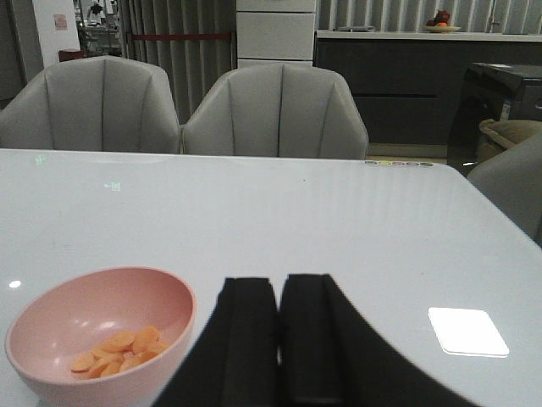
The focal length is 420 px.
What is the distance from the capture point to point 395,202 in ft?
2.22

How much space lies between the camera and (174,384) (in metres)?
0.07

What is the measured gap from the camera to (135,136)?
1149 mm

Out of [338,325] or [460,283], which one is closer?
[338,325]

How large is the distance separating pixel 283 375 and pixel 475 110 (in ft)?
6.71

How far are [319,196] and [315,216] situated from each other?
79 millimetres

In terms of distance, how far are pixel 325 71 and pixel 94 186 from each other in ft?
2.28

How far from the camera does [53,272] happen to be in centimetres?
47.5

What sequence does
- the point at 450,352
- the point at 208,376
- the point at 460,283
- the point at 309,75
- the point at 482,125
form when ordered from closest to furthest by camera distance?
the point at 208,376 < the point at 450,352 < the point at 460,283 < the point at 309,75 < the point at 482,125

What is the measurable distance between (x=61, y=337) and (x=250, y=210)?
349mm

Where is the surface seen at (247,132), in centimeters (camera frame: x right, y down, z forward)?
(-5.7, -16.7, 114.4)

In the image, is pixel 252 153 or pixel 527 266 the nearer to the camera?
pixel 527 266

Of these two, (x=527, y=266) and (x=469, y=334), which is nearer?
(x=469, y=334)

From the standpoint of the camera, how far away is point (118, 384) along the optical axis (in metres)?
0.27

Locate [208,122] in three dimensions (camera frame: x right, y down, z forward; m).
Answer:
(-0.156, -0.186, 1.090)

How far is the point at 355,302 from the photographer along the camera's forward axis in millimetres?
431

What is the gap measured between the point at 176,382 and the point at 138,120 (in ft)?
3.75

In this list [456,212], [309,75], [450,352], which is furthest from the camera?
[309,75]

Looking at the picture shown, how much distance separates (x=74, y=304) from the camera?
339mm

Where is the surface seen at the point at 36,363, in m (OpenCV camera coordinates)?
(-0.162, 0.118, 0.293)

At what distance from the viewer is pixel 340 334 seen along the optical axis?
86 millimetres

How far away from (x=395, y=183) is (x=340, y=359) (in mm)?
703

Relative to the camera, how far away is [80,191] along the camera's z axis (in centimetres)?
69.8
